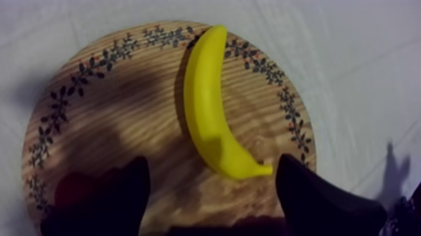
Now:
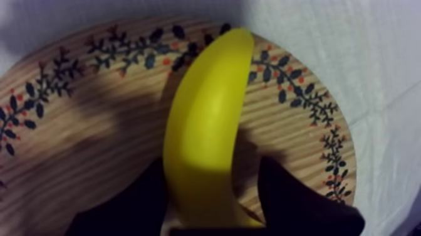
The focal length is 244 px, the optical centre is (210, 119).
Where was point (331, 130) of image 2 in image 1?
[282, 89]
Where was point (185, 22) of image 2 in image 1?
[193, 25]
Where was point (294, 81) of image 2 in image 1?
[252, 56]
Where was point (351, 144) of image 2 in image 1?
[300, 100]
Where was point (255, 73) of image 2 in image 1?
[230, 52]
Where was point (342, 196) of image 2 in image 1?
[304, 142]
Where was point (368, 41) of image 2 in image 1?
[304, 39]
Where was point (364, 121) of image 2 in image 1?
[311, 90]
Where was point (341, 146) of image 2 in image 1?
[293, 101]
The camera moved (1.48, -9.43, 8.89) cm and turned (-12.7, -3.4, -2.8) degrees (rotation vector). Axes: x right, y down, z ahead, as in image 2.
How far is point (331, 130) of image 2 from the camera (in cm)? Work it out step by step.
In image 1: (282, 89)
Lens distortion: too large to triangulate
Depth by eye ≈ 15.5 cm
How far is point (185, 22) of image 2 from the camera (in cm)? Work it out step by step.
In image 1: (193, 25)
Lens distortion: too large to triangulate
Depth by eye ≈ 11.8 cm
